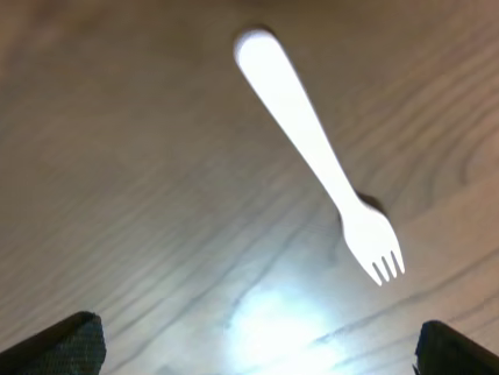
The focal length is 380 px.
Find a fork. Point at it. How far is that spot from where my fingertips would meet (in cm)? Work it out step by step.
Where the fingertips would meet: pixel (256, 346), depth ≈ 9.5 cm
Fork: pixel (262, 59), depth ≈ 18.6 cm
Forward = object depth - fingertip depth = 18.6 - 9.5 = 9.1 cm
Right of the fingertips ≈ 0.3 cm
Down from the fingertips ≈ -10.8 cm
Distance = √(forward² + right² + down²) = √(9.1² + 0.3² + (-10.8)²) = 14.1 cm
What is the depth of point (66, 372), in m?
0.081
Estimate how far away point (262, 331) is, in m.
0.230
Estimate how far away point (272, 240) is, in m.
0.214
